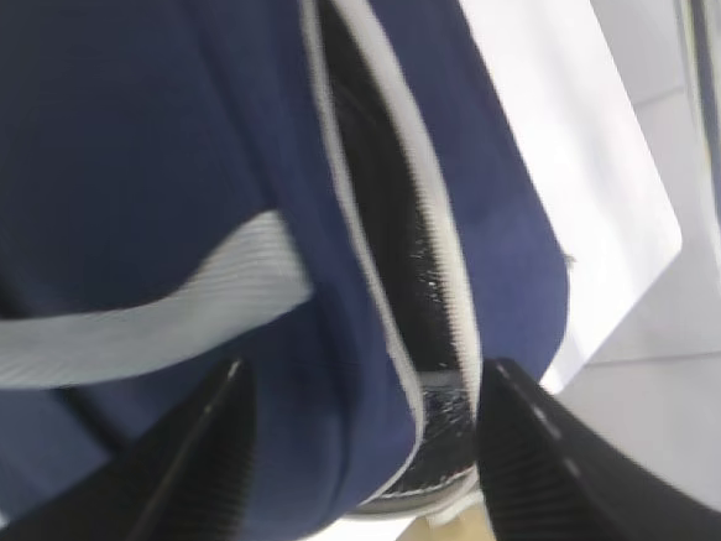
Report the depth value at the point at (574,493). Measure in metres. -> Maybe 0.076 metres.
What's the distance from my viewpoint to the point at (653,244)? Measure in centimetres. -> Around 76.5 centimetres.
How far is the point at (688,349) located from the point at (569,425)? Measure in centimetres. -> Roughly 83.4 centimetres.
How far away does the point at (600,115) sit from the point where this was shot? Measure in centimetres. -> 73.1 centimetres or so.
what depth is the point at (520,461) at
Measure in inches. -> I'd estimate 3.8 inches.
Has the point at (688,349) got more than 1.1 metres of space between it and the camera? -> No.
